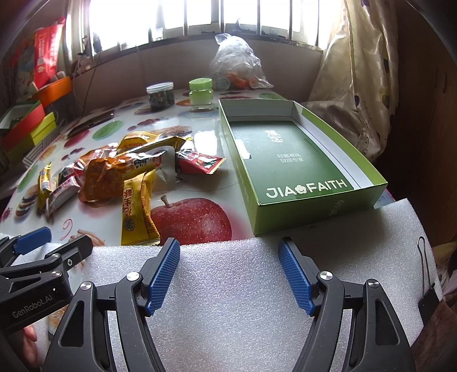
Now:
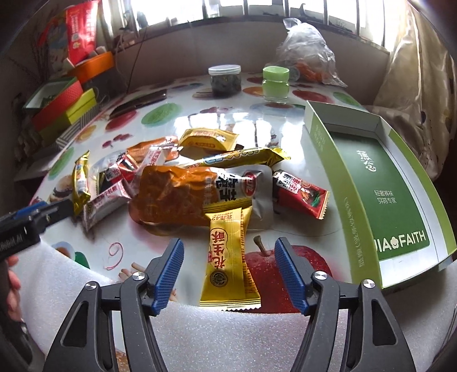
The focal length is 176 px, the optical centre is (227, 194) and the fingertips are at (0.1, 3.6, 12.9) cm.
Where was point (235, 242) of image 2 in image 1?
[137, 194]
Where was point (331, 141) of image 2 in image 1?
[226, 122]
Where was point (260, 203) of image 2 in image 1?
[165, 171]
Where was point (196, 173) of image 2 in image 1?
[121, 158]
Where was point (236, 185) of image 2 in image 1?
[147, 161]
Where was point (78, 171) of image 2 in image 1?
[42, 176]
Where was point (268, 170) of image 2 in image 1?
[171, 148]
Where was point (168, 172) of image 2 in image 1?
[104, 161]
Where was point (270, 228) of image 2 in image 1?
[174, 189]
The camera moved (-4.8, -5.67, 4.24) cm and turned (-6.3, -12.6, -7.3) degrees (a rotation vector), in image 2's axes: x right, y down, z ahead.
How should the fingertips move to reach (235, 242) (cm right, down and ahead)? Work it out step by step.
In image 1: (137, 194)
Lens distortion: small
Without the rotation = (137, 194) rotated by (6.3, 12.6, 7.3) degrees = (183, 167)
Parallax in y = 167 - 242 = -75 px
Pixels from centre = 167 - 194 = -27 px
Depth = (focal length * move down - pixels from centre * move ahead) / parallax = (176 * (-5.67) - (-27) * 4.24) / (-75) = (-997.92 - (-114.48)) / (-75) = -883.44 / (-75) = 11.8 cm
Right of the camera = (x - centre x) * depth / focal length = (235 - 227) * 11.8 / 176 = 0.5 cm
Down from the camera = (y - centre y) * depth / focal length = (242 - 194) * 11.8 / 176 = 3.2 cm
Offset = (right, down, depth) - fingertips = (0.5, 3.2, 11.8) - (0.1, 3.6, 12.9) = (0.4, -0.4, -1.1) cm
Between the fingers? yes
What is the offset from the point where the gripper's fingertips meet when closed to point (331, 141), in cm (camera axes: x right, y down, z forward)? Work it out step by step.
In image 1: (226, 122)
Lens distortion: too large to triangulate
Depth by eye ≈ 14.7 cm
Right of the camera ≈ 10.2 cm
Down from the camera ≈ -5.2 cm
Offset = (right, down, depth) - fingertips = (10.2, -5.2, 14.7) - (0.1, 3.6, 12.9) = (10.1, -8.8, 1.8) cm
Between the fingers? no
